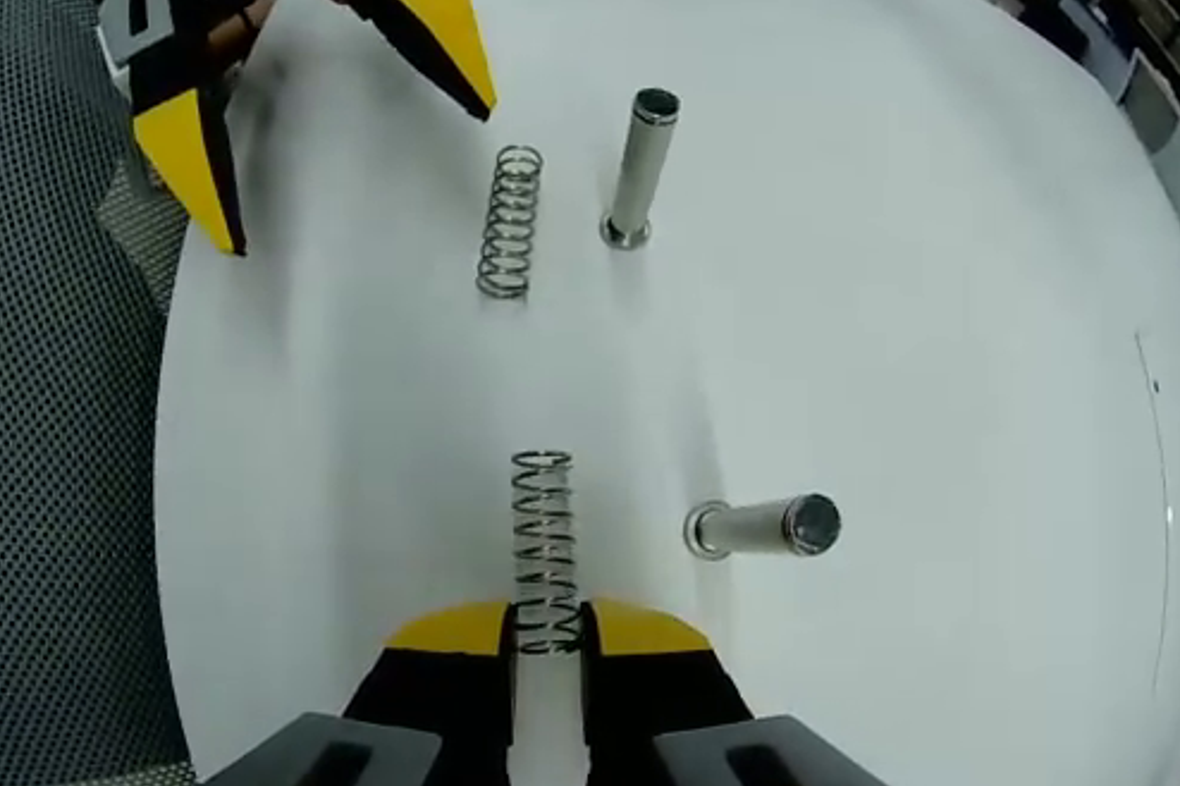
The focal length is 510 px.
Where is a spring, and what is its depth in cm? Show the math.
Position in the image: (548, 522)
Opposite edges: (514, 553), (574, 553)
Span in pixels = 574 - 514 = 60 px
Physical span ≈ 1.6 cm
Distance = focal length · physical span / span in pixels = 510 · 1.6 / 60 = 13.6 cm
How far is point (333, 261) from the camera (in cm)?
16.1
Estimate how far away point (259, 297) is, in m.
0.158
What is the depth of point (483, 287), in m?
0.155
